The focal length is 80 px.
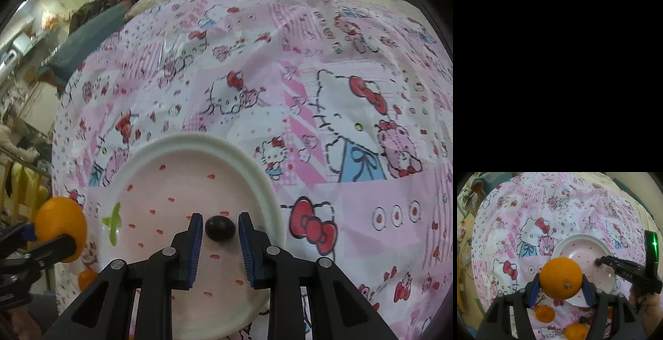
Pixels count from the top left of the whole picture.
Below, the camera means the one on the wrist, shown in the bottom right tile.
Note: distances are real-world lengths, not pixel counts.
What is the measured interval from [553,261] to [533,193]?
321 mm

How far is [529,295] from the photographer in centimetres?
7.1

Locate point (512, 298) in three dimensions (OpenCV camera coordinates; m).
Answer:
(-0.050, 0.046, 0.063)

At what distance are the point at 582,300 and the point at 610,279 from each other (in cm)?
10.8

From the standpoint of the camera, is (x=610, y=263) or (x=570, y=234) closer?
(x=610, y=263)

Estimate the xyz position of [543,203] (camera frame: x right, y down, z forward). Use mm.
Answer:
(-68, -206, 267)

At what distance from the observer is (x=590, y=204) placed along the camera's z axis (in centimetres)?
28.2

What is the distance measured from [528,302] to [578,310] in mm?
169

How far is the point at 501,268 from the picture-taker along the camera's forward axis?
0.15 m

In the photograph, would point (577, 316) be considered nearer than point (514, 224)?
Yes

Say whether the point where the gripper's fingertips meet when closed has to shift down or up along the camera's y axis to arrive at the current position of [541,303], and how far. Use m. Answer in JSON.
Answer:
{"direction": "down", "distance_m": 0.078}

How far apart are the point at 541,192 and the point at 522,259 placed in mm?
302

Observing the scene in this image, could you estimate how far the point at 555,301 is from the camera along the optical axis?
168mm

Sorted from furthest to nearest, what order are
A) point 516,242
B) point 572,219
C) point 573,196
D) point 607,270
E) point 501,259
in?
point 573,196 > point 572,219 > point 607,270 > point 516,242 > point 501,259

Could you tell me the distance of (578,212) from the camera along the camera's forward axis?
0.26m

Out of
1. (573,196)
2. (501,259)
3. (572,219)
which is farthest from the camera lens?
(573,196)

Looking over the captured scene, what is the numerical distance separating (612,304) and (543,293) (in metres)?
0.15

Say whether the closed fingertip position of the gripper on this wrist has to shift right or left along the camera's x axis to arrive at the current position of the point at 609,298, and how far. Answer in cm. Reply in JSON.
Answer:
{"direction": "right", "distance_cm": 5.1}

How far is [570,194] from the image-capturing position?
282 millimetres

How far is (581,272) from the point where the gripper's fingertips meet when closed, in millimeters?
42

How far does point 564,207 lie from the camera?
26.2cm

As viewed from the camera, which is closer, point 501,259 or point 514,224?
point 501,259

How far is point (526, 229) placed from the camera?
0.21 m

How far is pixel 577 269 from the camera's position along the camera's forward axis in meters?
0.10

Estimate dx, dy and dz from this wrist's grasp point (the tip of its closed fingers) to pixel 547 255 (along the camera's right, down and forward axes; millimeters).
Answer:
(-31, -34, 67)

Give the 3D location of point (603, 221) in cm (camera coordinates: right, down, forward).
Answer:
(19.1, -14.8, 28.9)

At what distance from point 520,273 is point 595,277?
0.676ft
